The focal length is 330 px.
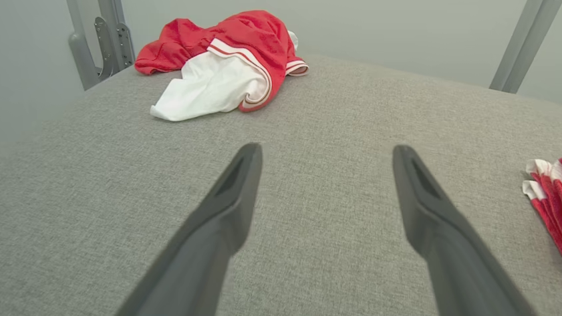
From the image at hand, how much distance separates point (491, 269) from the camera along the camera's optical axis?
62 mm

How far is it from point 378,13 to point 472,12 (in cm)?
19.9

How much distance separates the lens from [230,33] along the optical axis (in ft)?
1.279

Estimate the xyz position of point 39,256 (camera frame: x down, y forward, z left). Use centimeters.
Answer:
(6.1, 21.9, 15.0)

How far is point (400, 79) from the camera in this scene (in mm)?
432

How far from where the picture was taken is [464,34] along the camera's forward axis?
0.670m

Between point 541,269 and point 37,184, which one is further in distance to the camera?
point 37,184

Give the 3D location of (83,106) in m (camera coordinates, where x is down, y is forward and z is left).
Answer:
(-0.054, 0.355, 0.204)

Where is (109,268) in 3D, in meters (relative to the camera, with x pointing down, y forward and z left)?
(0.067, 0.214, 0.105)

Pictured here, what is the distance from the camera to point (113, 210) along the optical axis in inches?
9.58

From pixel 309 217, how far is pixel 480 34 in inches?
26.48

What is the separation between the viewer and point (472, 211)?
24.2cm

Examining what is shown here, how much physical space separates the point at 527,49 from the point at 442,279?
2.692ft

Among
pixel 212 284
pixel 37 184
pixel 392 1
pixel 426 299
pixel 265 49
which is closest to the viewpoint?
pixel 212 284

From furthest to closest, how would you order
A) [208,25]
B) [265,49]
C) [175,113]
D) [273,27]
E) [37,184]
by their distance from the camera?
[208,25] > [273,27] > [265,49] > [175,113] > [37,184]

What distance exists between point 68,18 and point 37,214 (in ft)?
2.285

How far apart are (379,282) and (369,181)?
85 millimetres

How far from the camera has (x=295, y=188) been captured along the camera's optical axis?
0.847 feet

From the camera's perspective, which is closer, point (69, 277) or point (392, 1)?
point (69, 277)

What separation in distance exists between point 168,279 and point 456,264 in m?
0.058

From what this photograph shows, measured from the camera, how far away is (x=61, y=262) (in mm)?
216

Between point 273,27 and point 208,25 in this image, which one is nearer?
point 273,27

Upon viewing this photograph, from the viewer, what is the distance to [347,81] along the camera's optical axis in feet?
1.340
